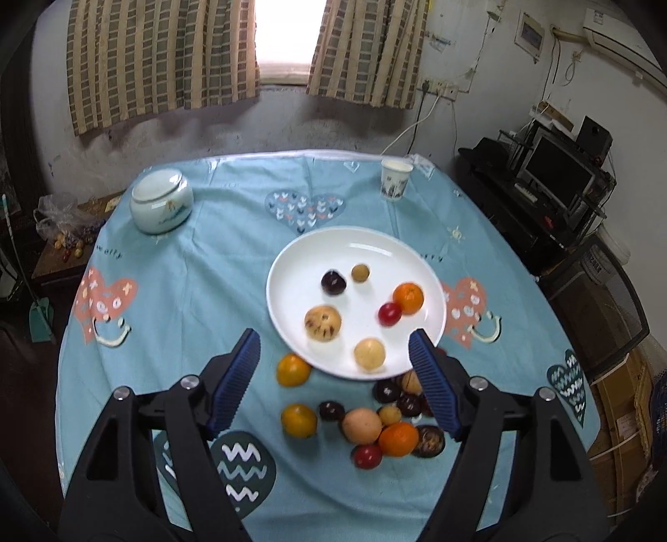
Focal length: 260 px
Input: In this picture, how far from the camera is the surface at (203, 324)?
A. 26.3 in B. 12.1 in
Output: B.
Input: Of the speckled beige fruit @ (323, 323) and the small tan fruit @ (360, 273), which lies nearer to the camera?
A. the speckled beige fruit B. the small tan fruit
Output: A.
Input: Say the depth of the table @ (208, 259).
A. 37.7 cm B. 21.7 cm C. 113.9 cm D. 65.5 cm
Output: A.
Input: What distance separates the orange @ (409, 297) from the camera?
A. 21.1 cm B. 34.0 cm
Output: B.
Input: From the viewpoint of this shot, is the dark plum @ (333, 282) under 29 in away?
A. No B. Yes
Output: B.
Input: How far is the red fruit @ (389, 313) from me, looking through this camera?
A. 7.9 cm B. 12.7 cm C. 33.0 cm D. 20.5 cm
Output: C.
